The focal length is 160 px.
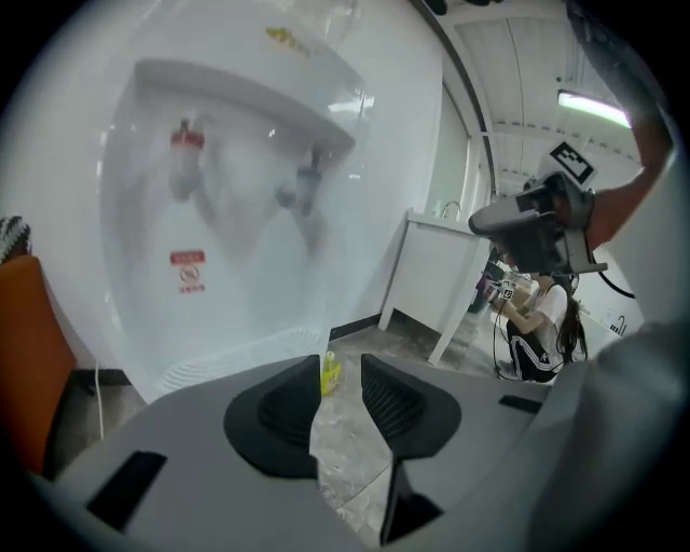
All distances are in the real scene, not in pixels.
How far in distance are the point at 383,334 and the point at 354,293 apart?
42.8cm

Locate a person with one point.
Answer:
(540, 323)

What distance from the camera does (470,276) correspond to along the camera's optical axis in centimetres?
69.4

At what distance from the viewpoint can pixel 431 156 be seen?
2.682 ft

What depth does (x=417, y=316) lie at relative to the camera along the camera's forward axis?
3.073 feet

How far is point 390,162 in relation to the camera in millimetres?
641

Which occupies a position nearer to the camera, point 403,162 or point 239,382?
point 239,382

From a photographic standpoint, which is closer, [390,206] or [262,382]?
[262,382]

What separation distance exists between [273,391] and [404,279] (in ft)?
3.239

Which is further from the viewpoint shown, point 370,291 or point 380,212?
point 370,291

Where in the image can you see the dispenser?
(236, 194)

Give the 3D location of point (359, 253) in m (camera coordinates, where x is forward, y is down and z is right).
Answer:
(0.733, -0.104, 0.082)

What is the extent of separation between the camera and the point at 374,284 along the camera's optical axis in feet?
2.965

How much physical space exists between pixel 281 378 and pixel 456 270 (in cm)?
92.1

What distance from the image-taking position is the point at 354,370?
0.725 metres

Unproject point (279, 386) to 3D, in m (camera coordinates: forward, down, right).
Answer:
(0.072, 0.057, -0.032)

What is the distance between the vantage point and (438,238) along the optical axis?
0.785 m

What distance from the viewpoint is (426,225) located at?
813mm

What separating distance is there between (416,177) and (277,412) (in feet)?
3.511
